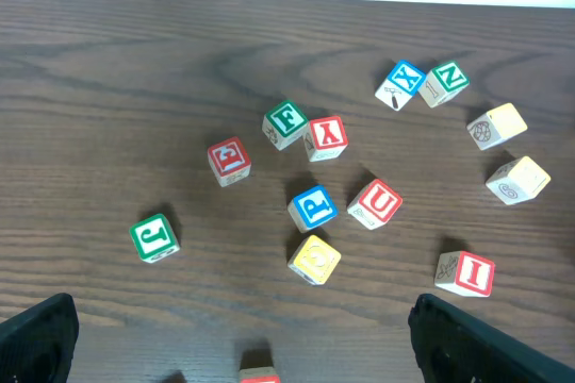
> Measured horizontally, which is nearer the left border of the photo: the green-edged cube at (x=157, y=244) or the yellow cube at (x=313, y=262)?
a: the yellow cube
b: the green-edged cube
b
> Suppose the picture is shown in a mirror. Does the green-edged cube at (x=157, y=244) then appear on the left?
a: yes
b: no
b
